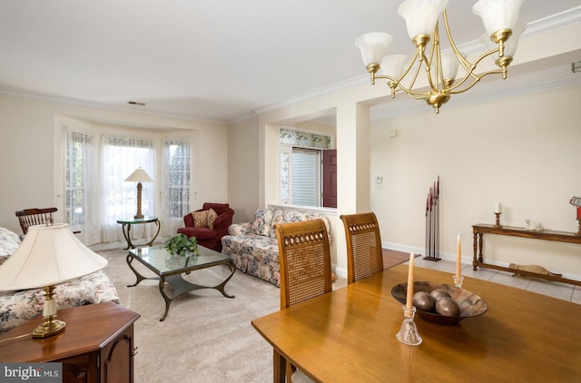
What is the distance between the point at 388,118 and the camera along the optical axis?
5395 millimetres

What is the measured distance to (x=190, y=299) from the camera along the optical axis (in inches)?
124

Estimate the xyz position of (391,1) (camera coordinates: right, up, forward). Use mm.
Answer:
(738, 1388, 2059)

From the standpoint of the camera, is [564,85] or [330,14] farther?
[564,85]

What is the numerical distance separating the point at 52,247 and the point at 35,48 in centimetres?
273

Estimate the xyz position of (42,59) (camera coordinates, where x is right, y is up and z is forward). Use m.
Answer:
(-2.67, 1.42, 3.03)

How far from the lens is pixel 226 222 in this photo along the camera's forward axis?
15.9 ft

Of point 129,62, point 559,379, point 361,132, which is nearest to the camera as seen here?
point 559,379

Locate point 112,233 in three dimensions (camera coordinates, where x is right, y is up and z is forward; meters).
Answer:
(-3.40, -0.80, 5.38)

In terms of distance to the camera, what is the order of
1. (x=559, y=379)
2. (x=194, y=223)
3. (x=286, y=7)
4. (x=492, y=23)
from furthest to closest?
(x=194, y=223) > (x=286, y=7) > (x=492, y=23) > (x=559, y=379)

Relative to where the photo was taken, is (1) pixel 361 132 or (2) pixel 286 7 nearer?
(2) pixel 286 7

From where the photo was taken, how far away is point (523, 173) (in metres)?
3.91

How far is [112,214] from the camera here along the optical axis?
17.7 ft

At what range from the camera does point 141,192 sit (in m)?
5.39

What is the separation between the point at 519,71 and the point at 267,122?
3.51m

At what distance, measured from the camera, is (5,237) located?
9.30ft

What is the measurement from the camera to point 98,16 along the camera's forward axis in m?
2.26

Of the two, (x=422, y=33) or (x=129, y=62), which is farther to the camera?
(x=129, y=62)

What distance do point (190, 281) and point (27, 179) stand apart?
9.74ft

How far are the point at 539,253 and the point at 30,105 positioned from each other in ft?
24.7

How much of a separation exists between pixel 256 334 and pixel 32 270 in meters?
1.71

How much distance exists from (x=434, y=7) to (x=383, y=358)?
1.40m

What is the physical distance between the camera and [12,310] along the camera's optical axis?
1626 mm
